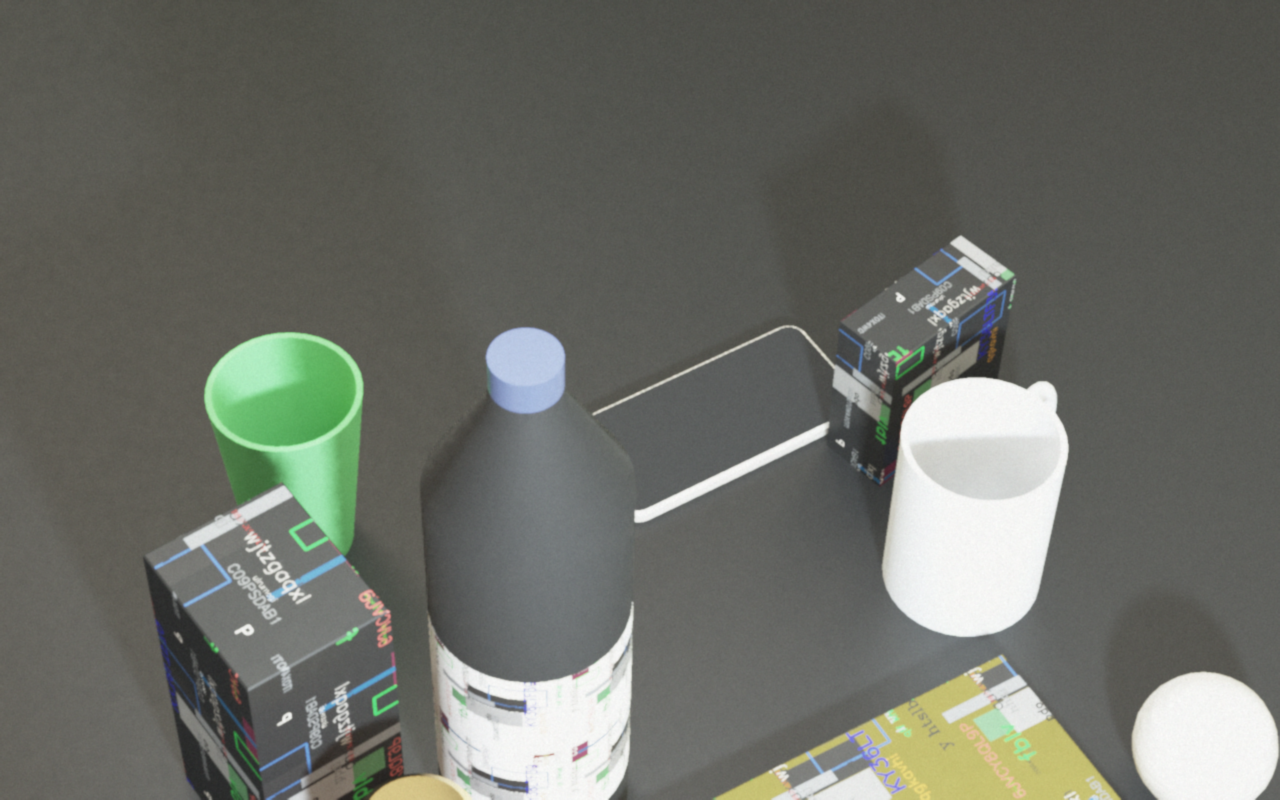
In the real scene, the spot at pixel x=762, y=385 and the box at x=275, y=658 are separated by 0.40 m, point to point.
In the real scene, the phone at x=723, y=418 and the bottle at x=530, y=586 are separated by 0.36 m, point to point.
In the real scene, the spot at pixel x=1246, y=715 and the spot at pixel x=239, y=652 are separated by 0.46 m, point to point.
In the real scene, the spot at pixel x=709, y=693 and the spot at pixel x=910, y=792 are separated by 0.12 m, point to point.
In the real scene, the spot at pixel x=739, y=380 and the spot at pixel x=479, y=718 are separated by 0.34 m, point to point.
